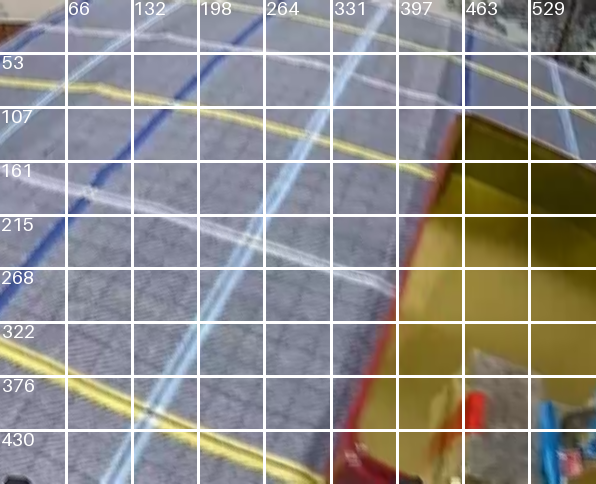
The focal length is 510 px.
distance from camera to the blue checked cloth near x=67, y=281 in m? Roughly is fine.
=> 0.24m
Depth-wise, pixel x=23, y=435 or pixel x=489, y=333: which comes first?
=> Pixel x=23, y=435
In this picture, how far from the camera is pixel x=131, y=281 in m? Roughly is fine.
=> 0.24m
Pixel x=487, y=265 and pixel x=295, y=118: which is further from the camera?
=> Pixel x=295, y=118
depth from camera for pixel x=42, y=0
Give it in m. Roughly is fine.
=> 1.16m
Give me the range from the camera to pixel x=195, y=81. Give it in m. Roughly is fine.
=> 0.39m
